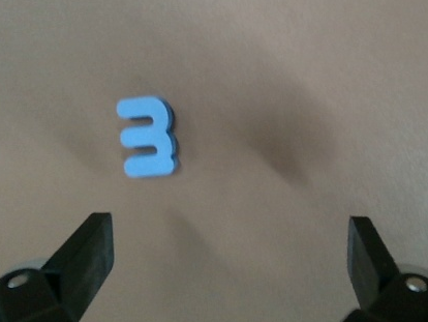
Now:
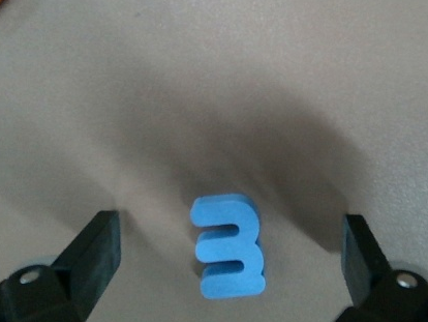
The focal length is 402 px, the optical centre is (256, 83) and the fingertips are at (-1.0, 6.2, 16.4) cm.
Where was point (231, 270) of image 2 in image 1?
[147, 154]
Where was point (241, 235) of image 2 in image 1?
[155, 125]
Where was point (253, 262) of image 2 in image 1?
[164, 148]
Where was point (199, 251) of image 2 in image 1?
[122, 138]
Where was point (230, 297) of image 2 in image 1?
[147, 176]
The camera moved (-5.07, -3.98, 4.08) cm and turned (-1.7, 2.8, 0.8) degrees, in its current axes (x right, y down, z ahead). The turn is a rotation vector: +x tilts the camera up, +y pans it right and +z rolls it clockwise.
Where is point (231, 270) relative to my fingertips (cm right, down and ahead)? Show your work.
In image 1: (147, 154)
Lens distortion: small
Without the rotation = (147, 154) rotated by (1.7, -2.8, -0.8) degrees = (127, 144)
Disparity in y = 144 − 270 = -126 px
Pixels from centre = 144 − 83 = 61 px
Depth = (focal length × move down − pixels from centre × move ahead) / disparity = (402 × (-3.98) − 61 × 4.08) / (-126) = (-1599.96 − 248.88) / (-126) = -1848.84 / (-126) = 14.7 cm
Right of the camera = (x − centre x) × depth / focal length = (231 − 256) × 14.7 / 402 = -0.9 cm
Down from the camera = (y − centre y) × depth / focal length = (270 − 83) × 14.7 / 402 = 6.8 cm
From the fingertips = (right, down, depth) − fingertips = (-0.9, 6.8, 14.7) − (-1.0, 6.2, 16.4) = (0.1, 0.6, -1.7) cm
Would closing now pinch that exact spot? yes
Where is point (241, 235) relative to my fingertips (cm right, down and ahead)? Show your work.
In image 1: (155, 125)
Lens distortion: small
Without the rotation = (155, 125) rotated by (1.7, -2.8, -0.8) degrees = (135, 115)
Disparity in y = 115 − 235 = -120 px
Pixels from centre = 115 − 83 = 32 px
Depth = (focal length × move down − pixels from centre × move ahead) / disparity = (402 × (-3.98) − 32 × 4.08) / (-120) = (-1599.96 − 130.56) / (-120) = -1730.52 / (-120) = 14.4 cm
Right of the camera = (x − centre x) × depth / focal length = (241 − 256) × 14.4 / 402 = -0.5 cm
Down from the camera = (y − centre y) × depth / focal length = (235 − 83) × 14.4 / 402 = 5.4 cm
From the fingertips = (right, down, depth) − fingertips = (-0.5, 5.4, 14.4) − (-1.0, 6.2, 16.4) = (0.5, -0.8, -2.0) cm
Would closing now pinch that exact spot? yes
